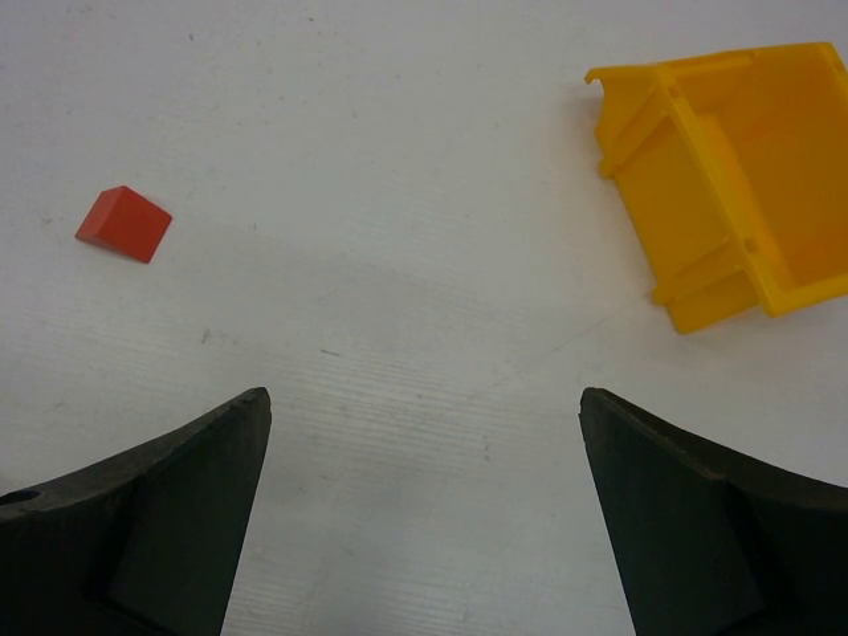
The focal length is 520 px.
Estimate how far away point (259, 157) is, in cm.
28.8
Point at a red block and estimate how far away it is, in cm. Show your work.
Location: (125, 224)
Opposite edges: (112, 249), (140, 196)
Size in pixels = sqrt((140 - 112)**2 + (249 - 196)**2) = 60 px
True size ~ 2.9 cm
Distance from the camera = focal length * true size / size in pixels = 520 * 2.9 / 60 = 25.1 cm
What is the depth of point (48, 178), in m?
0.264
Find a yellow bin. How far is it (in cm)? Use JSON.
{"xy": [725, 145], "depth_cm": 35.0}
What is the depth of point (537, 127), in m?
0.326
